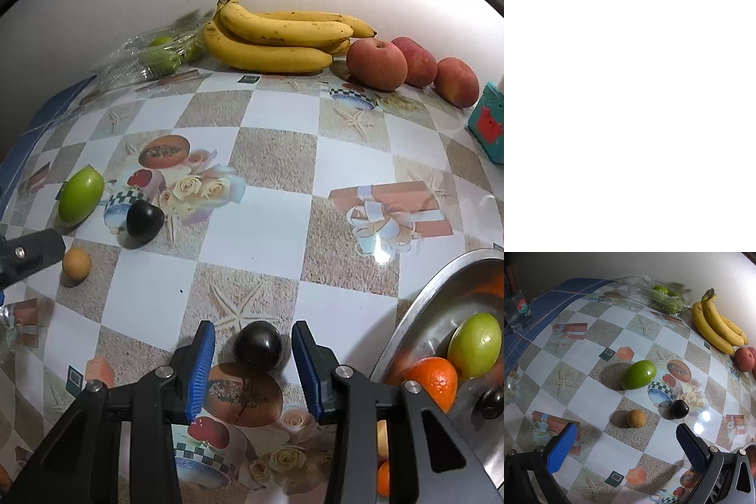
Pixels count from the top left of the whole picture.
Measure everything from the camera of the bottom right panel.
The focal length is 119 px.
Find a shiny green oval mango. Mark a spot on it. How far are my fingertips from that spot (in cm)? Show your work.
Where the fingertips would meet: at (625, 419), depth ~ 13.1 cm
Shiny green oval mango: at (638, 375), depth ~ 16.0 cm
Forward = object depth - fingertip depth = 16.0 - 13.1 = 2.9 cm
Right of the fingertips ~ 1.8 cm
Down from the fingertips ~ -5.3 cm
Total distance = sqrt(forward**2 + right**2 + down**2) = sqrt(2.9**2 + 1.8**2 + (-5.3)**2) = 6.3 cm
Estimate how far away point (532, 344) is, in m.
0.201
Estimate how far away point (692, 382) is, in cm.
20.1
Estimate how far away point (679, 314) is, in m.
0.271
